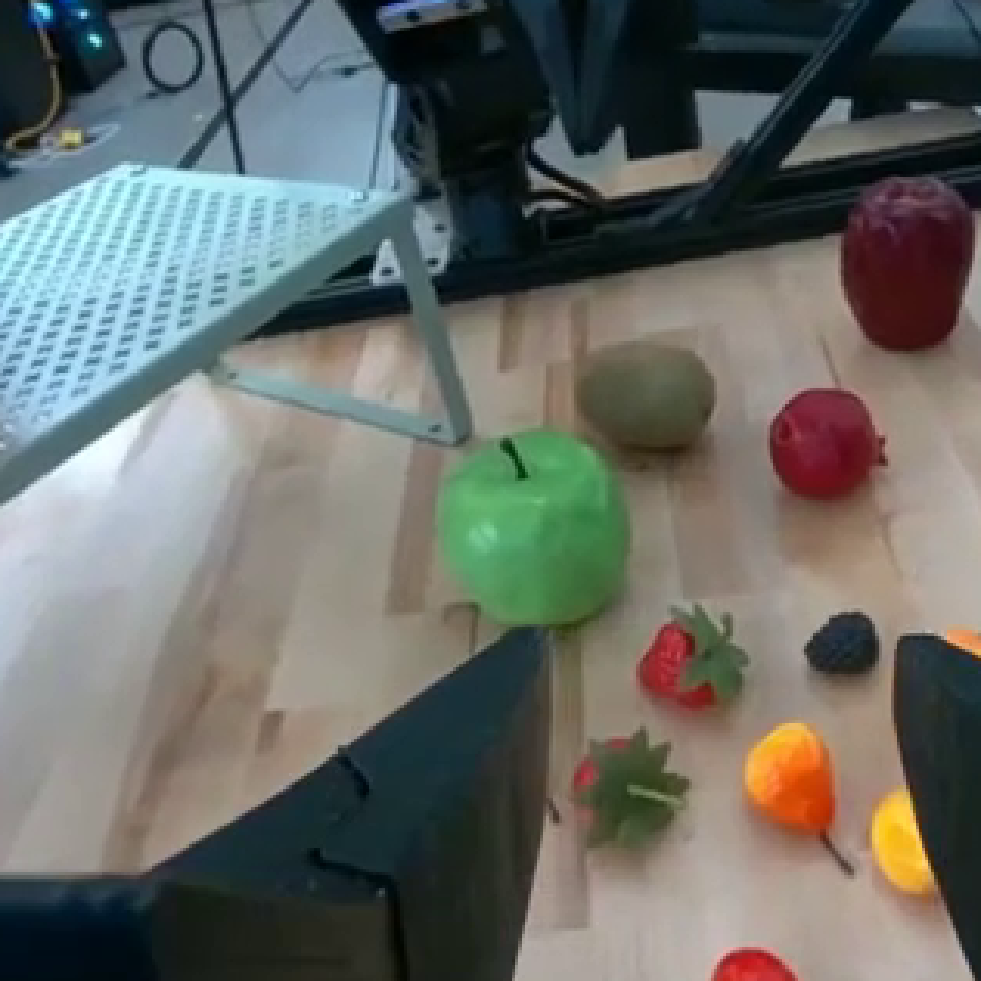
What's the grasp width for the red apple at (911, 228) in inches?
about 2.4 in

Guess how far the red apple at (911, 228) is from the lens. (Unit: inches)
about 19.1 in

Next, the distance between the red apple at (911, 228) and the green apple at (532, 498). (Unit: inches)
about 9.4 in

How much distance separates the camera from the dark berry at (842, 653) in inches?
about 14.3 in

